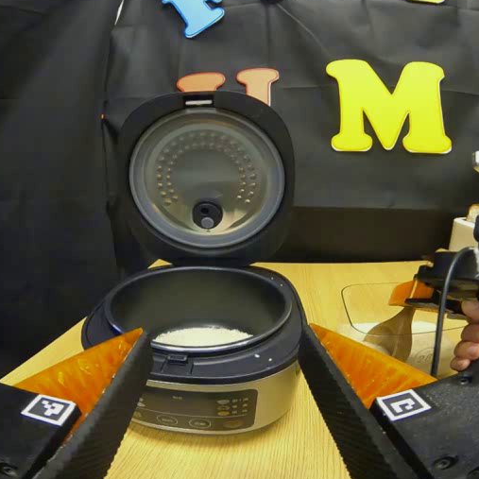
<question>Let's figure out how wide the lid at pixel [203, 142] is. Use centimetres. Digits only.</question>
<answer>20.1</answer>
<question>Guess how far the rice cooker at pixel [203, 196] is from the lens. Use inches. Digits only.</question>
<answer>14.5</answer>
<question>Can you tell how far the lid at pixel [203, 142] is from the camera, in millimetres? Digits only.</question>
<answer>333</answer>
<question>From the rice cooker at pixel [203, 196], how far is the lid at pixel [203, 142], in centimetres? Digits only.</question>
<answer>7.8</answer>
